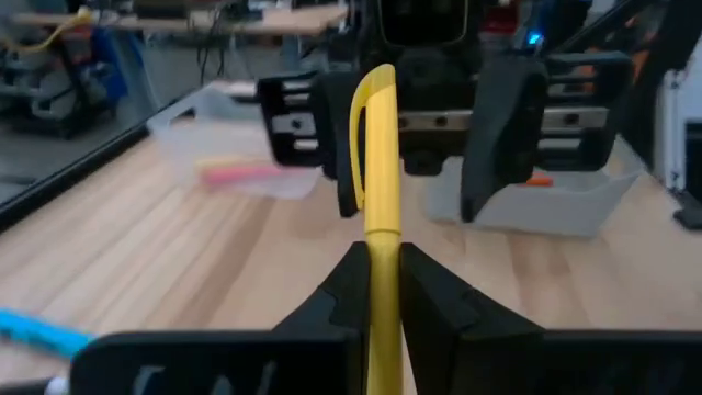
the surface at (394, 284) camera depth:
10.5 centimetres
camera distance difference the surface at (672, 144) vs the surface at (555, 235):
7.6 centimetres
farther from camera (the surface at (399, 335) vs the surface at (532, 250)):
the surface at (532, 250)
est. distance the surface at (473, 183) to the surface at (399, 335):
6.2 centimetres
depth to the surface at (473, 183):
13.1 centimetres
